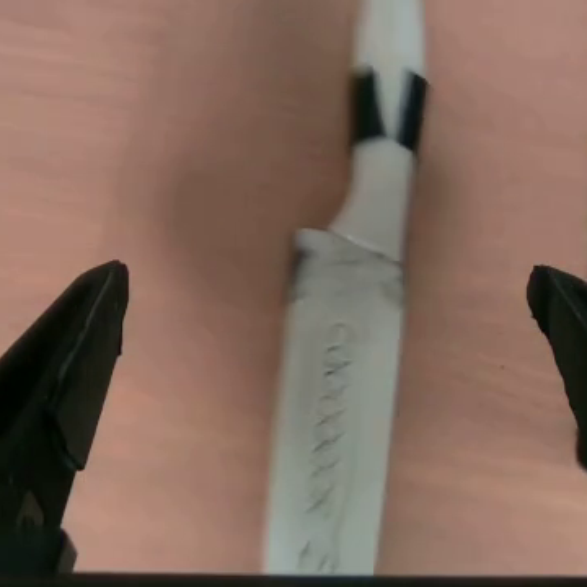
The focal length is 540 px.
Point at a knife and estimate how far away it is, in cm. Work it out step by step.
Location: (333, 421)
Endpoints: (294, 281), (404, 293)
Apparent span = √((404 - 294)² + (293 - 281)²) = 111 px
Actual span ≈ 4.4 cm
Depth = focal length × actual span / apparent span = 540 × 4.4 / 111 = 21.4 cm
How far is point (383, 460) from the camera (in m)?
0.198
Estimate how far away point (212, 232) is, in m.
0.217
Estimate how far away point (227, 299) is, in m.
0.211
